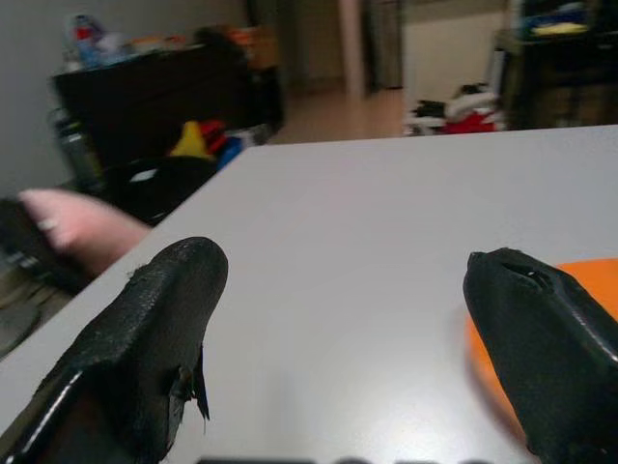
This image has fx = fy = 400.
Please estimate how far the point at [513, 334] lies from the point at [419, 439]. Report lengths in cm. 19cm
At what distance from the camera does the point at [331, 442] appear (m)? 0.24m
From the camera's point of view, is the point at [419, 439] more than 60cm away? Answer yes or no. no
